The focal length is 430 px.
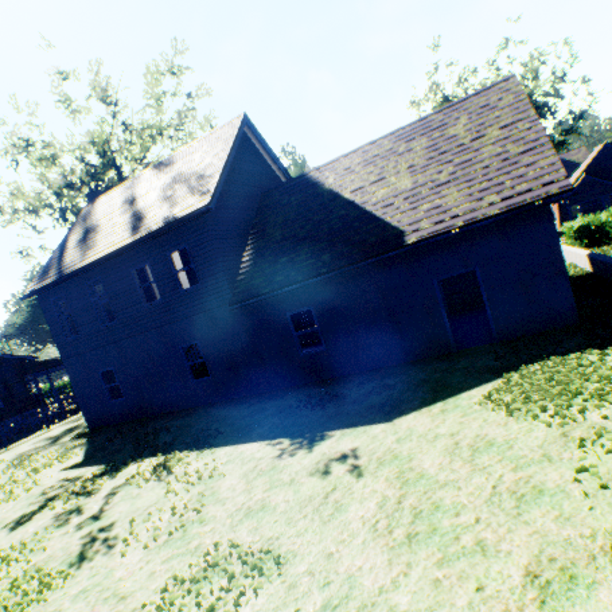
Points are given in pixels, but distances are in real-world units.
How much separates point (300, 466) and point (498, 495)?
3738 millimetres

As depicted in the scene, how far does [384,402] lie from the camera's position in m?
10.2

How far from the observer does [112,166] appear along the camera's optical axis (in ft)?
107

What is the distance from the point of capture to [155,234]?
1593cm

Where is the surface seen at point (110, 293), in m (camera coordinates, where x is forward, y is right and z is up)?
(17.80, -8.24, 0.47)

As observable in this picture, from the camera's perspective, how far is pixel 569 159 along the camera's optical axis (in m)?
79.7

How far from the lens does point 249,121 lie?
20006mm

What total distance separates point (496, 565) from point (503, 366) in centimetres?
675

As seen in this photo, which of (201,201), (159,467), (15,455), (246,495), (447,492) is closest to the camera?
(447,492)

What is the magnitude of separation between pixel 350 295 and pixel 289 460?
22.0ft

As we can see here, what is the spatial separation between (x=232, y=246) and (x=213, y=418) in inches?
258

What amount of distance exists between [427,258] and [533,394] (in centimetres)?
573

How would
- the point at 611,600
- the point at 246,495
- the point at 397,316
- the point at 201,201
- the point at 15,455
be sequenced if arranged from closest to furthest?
the point at 611,600, the point at 246,495, the point at 397,316, the point at 201,201, the point at 15,455

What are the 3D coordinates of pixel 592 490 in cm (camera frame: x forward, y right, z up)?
(489, 323, -210)

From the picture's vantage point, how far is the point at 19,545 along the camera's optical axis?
26.9ft

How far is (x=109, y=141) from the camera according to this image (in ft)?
99.5

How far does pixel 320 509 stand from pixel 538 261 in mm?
9180

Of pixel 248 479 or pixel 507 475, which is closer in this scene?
pixel 507 475

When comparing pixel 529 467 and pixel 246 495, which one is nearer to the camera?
pixel 529 467

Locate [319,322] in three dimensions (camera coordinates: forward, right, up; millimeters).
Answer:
(14470, 413, -587)

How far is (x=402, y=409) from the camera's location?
9390 millimetres

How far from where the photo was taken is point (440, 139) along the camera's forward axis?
1555 centimetres

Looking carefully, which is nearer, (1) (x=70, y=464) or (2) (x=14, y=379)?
(1) (x=70, y=464)
